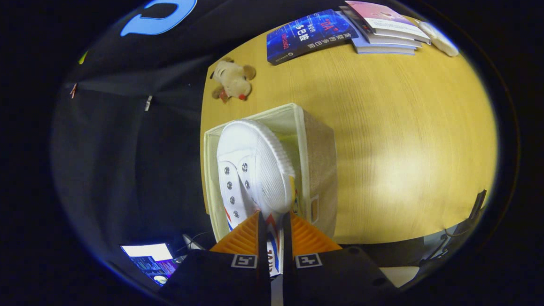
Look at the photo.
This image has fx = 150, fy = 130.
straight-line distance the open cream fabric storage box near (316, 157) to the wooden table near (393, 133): 19.0 cm
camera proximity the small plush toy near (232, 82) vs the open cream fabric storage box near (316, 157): the open cream fabric storage box
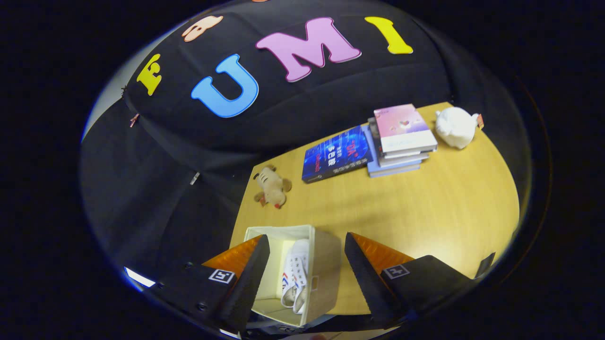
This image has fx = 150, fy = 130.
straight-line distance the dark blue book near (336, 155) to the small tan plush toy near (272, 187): 28.4 cm
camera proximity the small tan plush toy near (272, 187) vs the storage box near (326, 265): the storage box
